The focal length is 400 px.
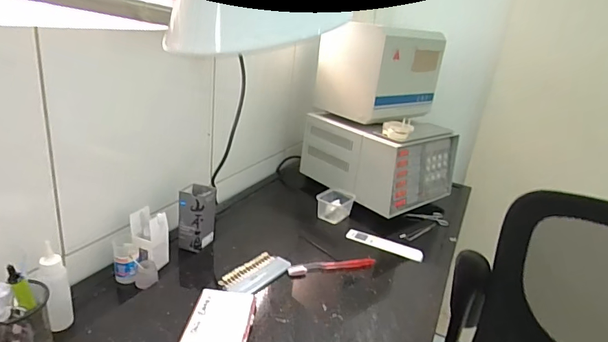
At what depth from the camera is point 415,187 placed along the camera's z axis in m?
1.12

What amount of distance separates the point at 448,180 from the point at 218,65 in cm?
77.1

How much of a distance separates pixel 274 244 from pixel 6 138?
70.9cm

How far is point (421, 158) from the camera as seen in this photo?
43.70 inches

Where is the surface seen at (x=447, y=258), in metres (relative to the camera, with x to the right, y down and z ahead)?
(0.354, 0.217, 0.977)

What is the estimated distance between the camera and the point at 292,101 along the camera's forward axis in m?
1.31

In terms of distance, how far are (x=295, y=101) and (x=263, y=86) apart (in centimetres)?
13.8

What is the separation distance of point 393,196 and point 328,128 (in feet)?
0.89

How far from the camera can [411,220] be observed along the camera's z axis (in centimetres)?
111.1

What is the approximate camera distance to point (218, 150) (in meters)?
0.99

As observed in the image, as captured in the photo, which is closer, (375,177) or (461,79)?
(375,177)

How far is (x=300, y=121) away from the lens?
4.406ft

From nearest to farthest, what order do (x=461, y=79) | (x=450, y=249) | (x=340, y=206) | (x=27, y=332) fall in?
1. (x=27, y=332)
2. (x=450, y=249)
3. (x=340, y=206)
4. (x=461, y=79)

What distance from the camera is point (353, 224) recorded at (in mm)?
1095

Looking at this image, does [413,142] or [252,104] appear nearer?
[413,142]

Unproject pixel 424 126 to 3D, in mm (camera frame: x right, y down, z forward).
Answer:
(355, -131, 1172)

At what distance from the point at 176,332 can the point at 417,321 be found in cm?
40.8

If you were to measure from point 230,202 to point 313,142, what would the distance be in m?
0.31

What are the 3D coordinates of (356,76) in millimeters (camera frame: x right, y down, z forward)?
(141, -254, 1063)

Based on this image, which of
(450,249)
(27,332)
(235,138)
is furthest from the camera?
(235,138)

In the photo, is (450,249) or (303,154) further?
(303,154)

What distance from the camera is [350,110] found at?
3.619ft

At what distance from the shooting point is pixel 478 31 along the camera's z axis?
4.493 feet
